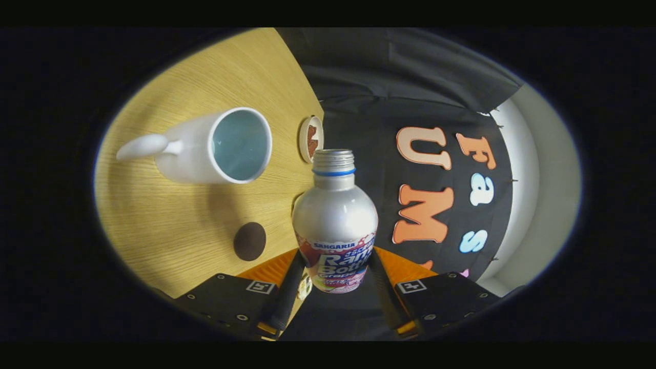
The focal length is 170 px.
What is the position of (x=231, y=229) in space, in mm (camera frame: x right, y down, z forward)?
(-183, 88, 247)

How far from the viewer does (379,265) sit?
0.11 meters

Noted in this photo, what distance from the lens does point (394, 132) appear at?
73.6cm

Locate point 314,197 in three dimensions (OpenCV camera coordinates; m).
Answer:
(-0.012, 0.008, 0.108)

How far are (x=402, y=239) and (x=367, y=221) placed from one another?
0.74m

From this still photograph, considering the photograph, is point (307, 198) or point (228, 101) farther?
point (228, 101)

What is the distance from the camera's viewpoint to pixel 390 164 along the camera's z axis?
74.5 cm

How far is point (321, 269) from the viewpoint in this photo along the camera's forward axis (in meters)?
0.12

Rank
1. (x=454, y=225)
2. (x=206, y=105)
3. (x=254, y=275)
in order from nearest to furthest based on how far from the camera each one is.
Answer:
(x=254, y=275)
(x=206, y=105)
(x=454, y=225)

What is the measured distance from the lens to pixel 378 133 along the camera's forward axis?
29.69 inches

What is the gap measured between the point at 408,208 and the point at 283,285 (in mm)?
747

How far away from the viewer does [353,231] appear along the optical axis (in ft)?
0.34

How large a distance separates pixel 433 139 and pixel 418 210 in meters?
0.42

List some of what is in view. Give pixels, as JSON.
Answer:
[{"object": "dark round disc", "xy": [249, 241]}, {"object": "wooden table", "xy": [164, 225]}, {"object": "white cup", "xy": [215, 146]}, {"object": "coaster", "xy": [311, 139]}]

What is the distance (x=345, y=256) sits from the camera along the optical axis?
109mm

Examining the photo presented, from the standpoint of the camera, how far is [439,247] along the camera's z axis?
0.69 m

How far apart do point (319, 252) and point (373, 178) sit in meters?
0.68

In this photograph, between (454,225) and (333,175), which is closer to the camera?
(333,175)
